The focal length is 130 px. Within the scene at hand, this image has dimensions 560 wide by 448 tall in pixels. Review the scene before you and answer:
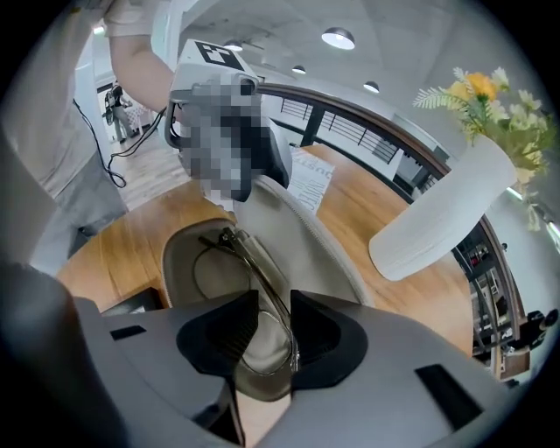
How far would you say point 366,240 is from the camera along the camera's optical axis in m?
0.226

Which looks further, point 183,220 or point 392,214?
point 392,214

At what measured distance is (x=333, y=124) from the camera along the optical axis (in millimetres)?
5029

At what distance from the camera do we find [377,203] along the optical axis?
32.6cm

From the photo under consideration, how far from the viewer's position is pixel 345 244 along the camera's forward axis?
8.22 inches

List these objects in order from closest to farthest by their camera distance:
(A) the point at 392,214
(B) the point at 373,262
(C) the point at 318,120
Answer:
(B) the point at 373,262
(A) the point at 392,214
(C) the point at 318,120

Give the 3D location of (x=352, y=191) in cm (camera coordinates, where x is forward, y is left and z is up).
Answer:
(32.7, -19.8, 8.8)

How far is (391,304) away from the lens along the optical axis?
155 millimetres

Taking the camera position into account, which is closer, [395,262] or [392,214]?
[395,262]

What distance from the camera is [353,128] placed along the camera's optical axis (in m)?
4.683

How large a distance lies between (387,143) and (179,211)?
284.93 inches

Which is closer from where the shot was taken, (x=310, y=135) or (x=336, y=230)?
(x=336, y=230)

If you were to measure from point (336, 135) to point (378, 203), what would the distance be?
676.6cm

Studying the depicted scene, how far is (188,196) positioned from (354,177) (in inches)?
18.15

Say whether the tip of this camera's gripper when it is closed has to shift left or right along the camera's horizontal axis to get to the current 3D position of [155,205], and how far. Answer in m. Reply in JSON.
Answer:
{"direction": "left", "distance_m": 0.199}

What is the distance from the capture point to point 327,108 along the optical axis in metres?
0.501

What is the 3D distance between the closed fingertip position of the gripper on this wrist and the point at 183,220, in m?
0.157

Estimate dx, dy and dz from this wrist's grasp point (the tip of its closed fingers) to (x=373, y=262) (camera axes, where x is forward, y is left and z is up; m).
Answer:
(0.087, -0.168, -0.012)

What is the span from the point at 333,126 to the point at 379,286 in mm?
7150

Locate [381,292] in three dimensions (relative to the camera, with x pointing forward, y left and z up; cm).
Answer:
(16.7, -16.5, -11.1)

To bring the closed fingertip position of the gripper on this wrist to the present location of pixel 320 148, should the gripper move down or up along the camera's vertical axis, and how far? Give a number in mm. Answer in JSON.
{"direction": "up", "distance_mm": 360}

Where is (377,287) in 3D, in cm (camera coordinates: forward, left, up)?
(17.1, -15.8, -10.2)

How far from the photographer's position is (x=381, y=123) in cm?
39.0

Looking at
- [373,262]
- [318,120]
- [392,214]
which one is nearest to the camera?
[373,262]

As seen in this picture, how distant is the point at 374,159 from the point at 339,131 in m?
2.017

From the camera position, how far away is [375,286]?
17.1 centimetres

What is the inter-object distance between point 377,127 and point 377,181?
0.813ft
